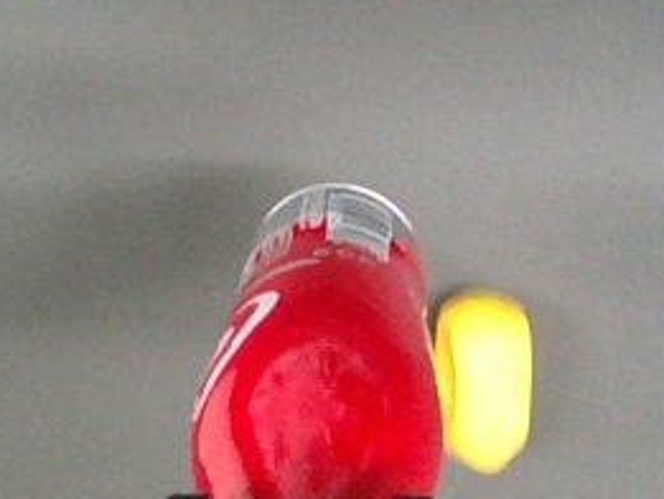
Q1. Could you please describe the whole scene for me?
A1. A glossy red drink container with white markings and a barcode label fills the lower middle of the view. A bright yellow, rounded object rests just to its right. Both are seen against a plain grey surface with soft shadows.

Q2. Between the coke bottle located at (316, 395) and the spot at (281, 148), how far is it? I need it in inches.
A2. 11.2

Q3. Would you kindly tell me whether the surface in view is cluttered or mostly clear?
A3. Mostly clear

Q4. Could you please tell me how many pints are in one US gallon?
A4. Eight pints

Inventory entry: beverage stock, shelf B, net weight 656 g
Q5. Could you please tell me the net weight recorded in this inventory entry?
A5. The recorded net weight is 656 g.

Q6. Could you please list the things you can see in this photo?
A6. There is a shiny red drink container with white markings and a smooth yellow object on a grey surface.

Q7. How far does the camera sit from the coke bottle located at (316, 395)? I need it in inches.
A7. 6.8

